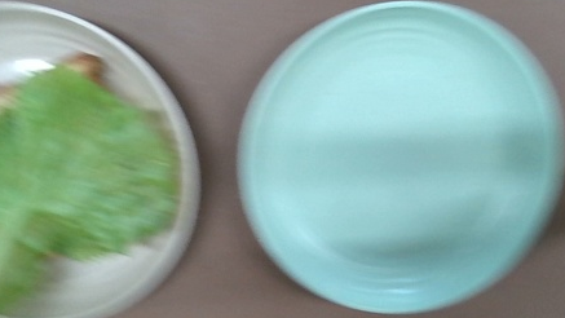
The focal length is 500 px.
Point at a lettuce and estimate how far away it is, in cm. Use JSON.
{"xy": [70, 175], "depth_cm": 28.6}
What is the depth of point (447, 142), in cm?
33.4
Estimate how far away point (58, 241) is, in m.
0.300
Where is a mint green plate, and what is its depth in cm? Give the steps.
Position in the image: (400, 151)
Edges: (401, 1), (401, 312)
Size in the image = 312 - 1 = 311 px
True size ≈ 19.9 cm
Distance from the camera = focal length * true size / size in the image = 500 * 19.9 / 311 = 32.0 cm
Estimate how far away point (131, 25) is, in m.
0.312
